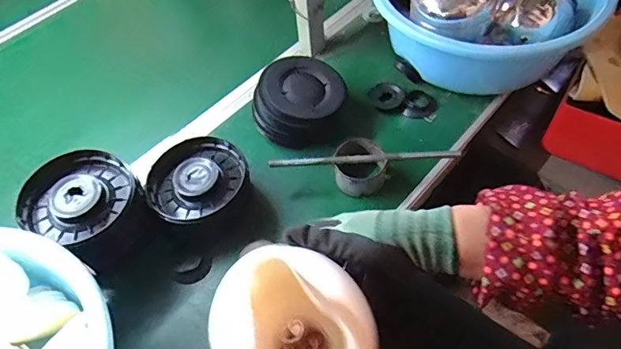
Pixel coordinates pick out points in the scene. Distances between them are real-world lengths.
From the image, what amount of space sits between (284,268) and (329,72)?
497 mm

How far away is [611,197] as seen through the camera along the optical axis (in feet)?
1.206

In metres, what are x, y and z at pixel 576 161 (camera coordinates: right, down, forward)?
(0.507, -0.025, 0.843)

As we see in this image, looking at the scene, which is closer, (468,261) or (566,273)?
(566,273)

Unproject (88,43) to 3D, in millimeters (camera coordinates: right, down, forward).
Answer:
(-544, -320, 1082)

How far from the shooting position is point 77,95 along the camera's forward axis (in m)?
1.057

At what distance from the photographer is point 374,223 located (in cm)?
41.7

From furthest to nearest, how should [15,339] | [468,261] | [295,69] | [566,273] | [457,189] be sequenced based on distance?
[457,189] > [295,69] > [15,339] > [468,261] > [566,273]

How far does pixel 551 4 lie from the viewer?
0.729 metres

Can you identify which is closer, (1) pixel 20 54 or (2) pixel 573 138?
(2) pixel 573 138

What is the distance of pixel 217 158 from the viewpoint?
0.676 metres

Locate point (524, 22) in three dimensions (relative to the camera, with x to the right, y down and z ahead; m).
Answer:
(0.357, -0.254, 0.739)

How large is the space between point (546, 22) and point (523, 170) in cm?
28.3

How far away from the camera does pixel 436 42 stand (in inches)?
26.38

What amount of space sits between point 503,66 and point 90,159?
0.613 m

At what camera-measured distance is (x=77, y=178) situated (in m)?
0.577

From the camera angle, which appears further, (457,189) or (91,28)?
(91,28)

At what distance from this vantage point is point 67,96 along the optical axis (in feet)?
3.414

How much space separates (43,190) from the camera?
58.3 centimetres

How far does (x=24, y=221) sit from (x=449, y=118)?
654 millimetres

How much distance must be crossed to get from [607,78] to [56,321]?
975 millimetres

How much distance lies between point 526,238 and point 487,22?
468mm

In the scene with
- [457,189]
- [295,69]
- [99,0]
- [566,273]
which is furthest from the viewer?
[99,0]
